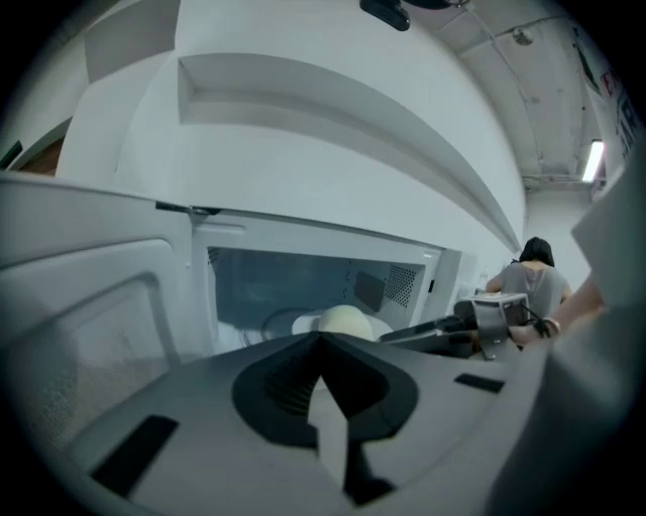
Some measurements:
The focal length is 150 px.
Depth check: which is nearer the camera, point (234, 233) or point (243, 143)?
Point (234, 233)
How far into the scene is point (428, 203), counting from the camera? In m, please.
0.636 meters
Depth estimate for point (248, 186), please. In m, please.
0.391 meters
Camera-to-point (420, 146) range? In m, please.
0.524 meters
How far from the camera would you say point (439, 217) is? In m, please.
0.685 meters
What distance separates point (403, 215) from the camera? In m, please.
0.592 meters
